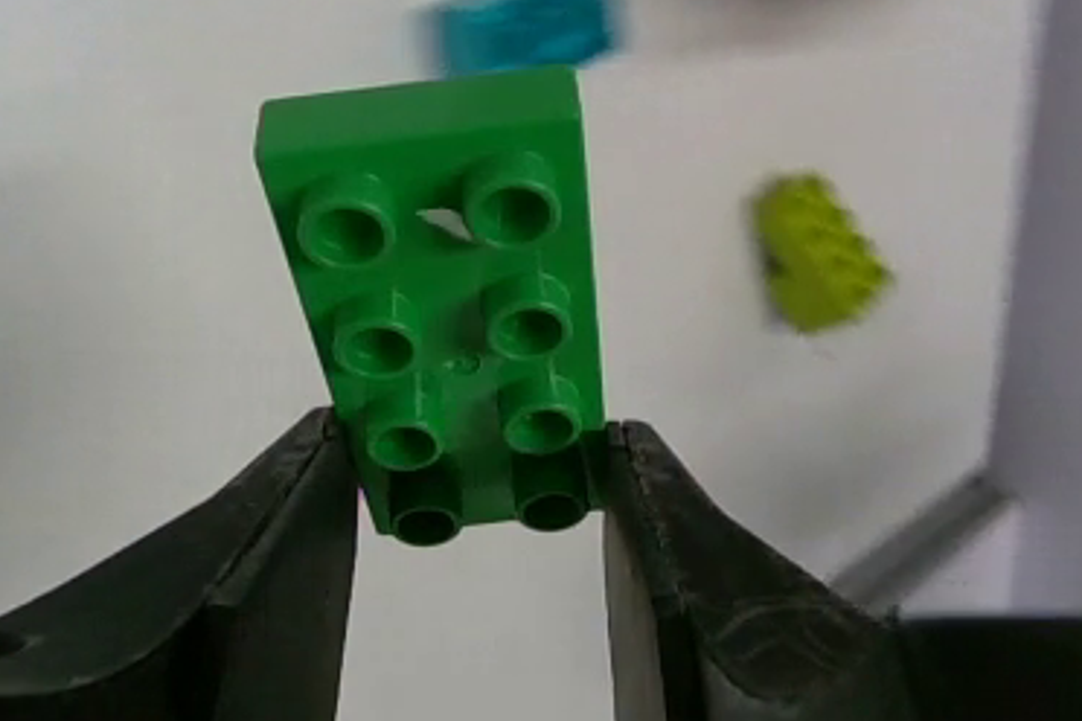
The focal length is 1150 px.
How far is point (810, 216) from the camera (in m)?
0.49
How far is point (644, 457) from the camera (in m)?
0.13
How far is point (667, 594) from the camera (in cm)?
8.8
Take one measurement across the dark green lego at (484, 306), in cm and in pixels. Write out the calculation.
Actual span ≈ 3.1 cm
Endpoints: (313, 325), (594, 294)
Span in the image = √((594 - 313)² + (325 - 294)²) = 283 px
